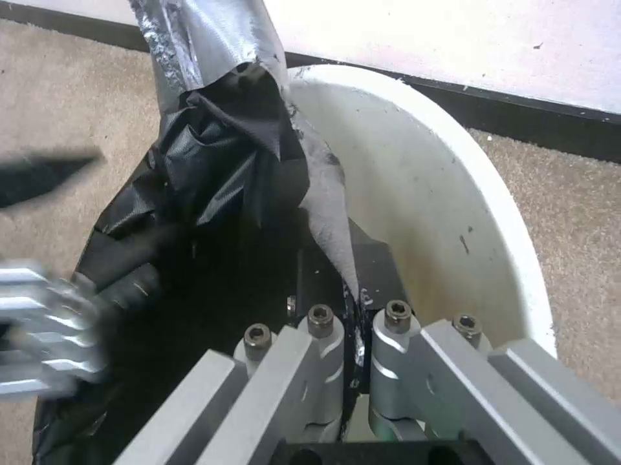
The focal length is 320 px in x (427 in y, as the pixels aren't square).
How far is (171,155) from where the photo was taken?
0.190 meters

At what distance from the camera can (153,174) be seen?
196 millimetres

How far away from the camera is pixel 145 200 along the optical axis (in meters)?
0.186

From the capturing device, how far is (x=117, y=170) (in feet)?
2.088

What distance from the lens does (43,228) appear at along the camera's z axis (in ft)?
2.069

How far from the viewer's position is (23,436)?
487 millimetres
